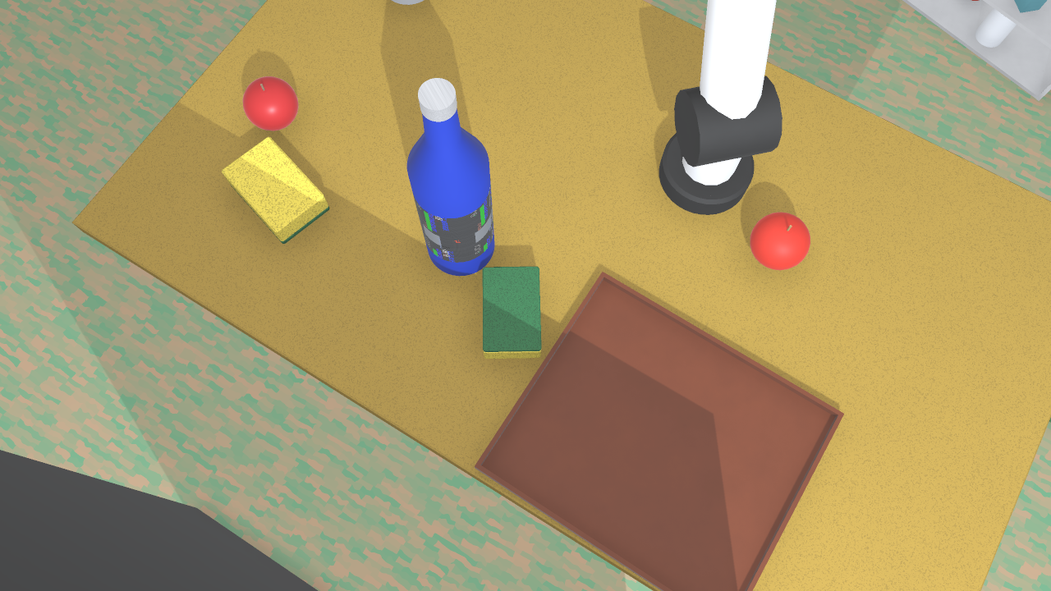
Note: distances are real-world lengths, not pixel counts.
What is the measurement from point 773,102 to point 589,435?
1.258ft

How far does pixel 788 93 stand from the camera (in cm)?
102.7

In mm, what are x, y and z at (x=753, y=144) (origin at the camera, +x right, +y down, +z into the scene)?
(230, -153, 853)

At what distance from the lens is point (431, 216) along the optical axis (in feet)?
2.649

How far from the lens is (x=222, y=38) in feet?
6.960

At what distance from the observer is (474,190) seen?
2.526ft

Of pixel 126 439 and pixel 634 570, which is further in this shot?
pixel 126 439

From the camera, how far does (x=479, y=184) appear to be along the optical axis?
770mm

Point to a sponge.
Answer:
(511, 313)

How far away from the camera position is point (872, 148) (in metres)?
1.002

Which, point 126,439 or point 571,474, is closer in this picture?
point 571,474

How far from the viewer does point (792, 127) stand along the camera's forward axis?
101.1cm

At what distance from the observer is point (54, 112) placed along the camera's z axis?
6.712ft

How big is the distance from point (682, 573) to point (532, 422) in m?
0.210

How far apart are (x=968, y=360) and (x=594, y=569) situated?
977mm

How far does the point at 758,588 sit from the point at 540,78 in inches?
24.57

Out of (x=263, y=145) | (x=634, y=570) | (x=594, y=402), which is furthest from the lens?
(x=263, y=145)

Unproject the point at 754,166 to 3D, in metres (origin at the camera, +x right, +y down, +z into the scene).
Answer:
(0.259, -0.146, 0.957)
